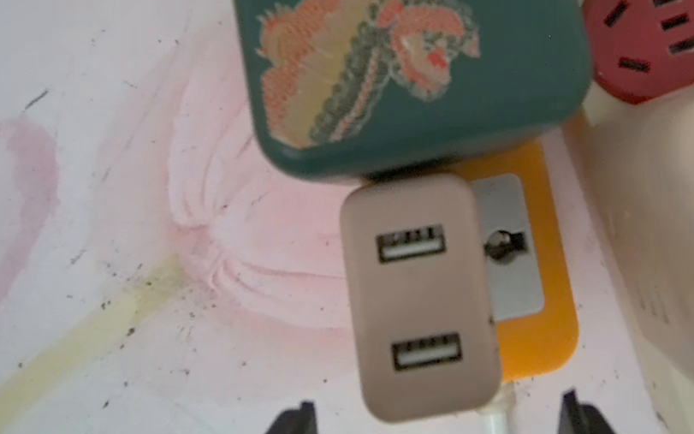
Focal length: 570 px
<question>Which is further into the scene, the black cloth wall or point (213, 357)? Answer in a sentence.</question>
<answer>I can't see the black cloth wall here.</answer>
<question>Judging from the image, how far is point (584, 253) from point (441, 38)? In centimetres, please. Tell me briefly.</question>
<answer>Close to 11.2 cm.</answer>
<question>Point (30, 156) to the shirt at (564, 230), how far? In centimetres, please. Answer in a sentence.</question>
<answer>The camera can't see the shirt from here.</answer>
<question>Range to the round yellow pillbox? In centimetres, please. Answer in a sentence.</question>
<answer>I don't see the round yellow pillbox anywhere in the frame.</answer>
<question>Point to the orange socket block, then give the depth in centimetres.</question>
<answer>(548, 319), 14.4 cm</answer>
